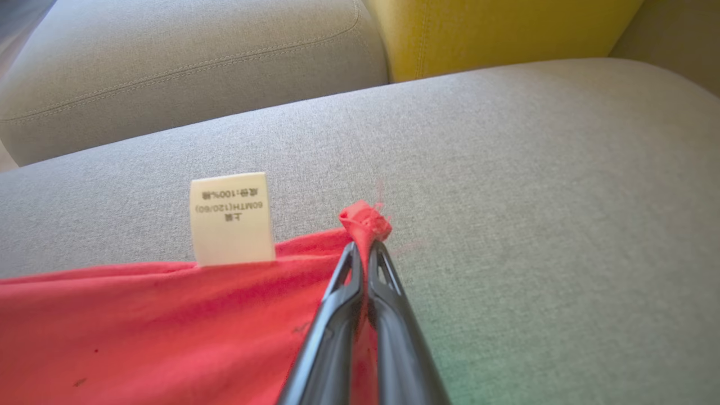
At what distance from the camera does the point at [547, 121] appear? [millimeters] The depth is 203 mm.
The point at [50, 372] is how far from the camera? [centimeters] Somewhere near 11.3 cm.
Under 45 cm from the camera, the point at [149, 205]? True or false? True.
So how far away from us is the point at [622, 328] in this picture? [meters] 0.123 m or so.
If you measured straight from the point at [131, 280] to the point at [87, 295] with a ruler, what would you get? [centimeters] Just about 2.1 cm.
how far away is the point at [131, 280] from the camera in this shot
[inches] I'd say 5.1 in.
